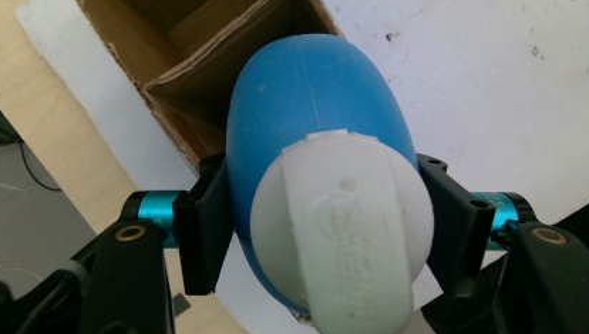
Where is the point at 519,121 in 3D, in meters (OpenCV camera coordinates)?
(0.229, -0.046, 0.313)

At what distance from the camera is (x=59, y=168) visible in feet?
1.14

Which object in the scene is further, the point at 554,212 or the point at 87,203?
the point at 87,203

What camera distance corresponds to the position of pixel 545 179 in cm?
31.9

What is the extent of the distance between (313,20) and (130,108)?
9.63 inches

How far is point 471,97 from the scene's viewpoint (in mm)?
312

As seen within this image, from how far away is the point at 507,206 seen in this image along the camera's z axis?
0.273ft

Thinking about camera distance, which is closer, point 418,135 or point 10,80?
point 418,135

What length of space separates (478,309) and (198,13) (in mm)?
453

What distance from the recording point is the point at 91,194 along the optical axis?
1.142 ft

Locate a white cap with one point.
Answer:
(346, 232)

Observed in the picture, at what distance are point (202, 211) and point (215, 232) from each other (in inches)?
0.45

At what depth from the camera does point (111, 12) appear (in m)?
0.18

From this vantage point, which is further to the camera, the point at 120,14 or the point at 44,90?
the point at 44,90

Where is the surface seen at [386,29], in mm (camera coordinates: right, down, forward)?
(91, -138, 308)

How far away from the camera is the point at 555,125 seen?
31.3cm

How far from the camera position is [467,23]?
0.30 metres

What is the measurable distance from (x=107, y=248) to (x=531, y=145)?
0.38 metres
